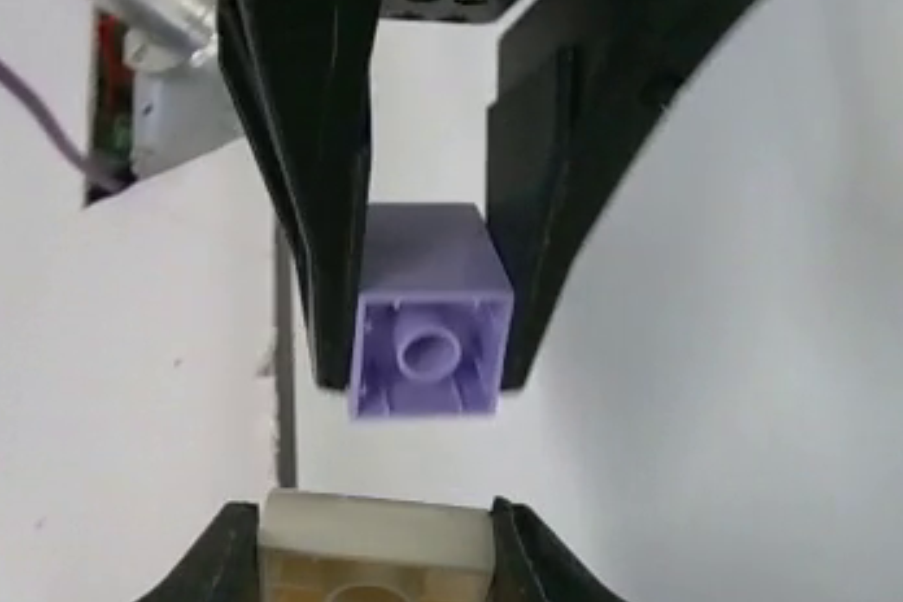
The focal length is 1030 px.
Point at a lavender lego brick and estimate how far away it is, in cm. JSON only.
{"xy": [434, 310], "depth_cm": 21.0}
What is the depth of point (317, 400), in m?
0.44
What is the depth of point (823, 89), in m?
0.36
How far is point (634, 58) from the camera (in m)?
0.16
